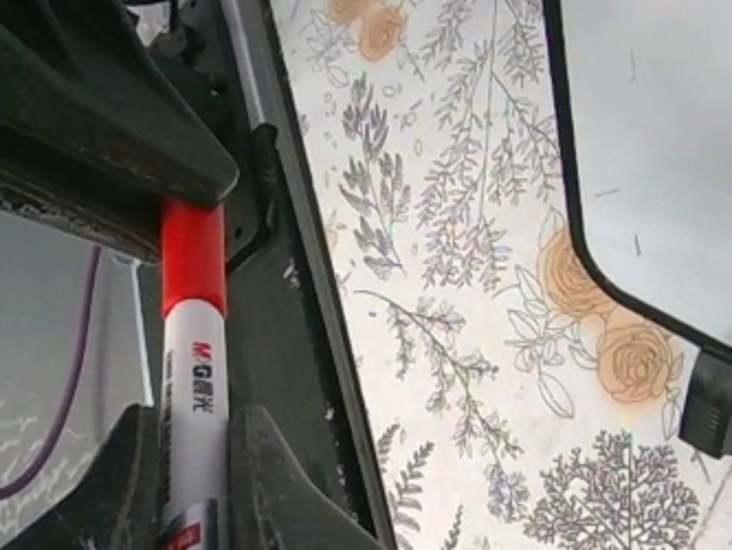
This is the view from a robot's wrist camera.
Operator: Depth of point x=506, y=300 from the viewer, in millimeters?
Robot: 379 mm
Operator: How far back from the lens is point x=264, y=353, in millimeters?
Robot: 466 mm
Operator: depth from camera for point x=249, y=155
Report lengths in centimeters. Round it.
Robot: 51 cm
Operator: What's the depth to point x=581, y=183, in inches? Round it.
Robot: 12 in
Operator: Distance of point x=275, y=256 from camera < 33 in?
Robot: Yes
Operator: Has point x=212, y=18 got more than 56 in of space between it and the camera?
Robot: No
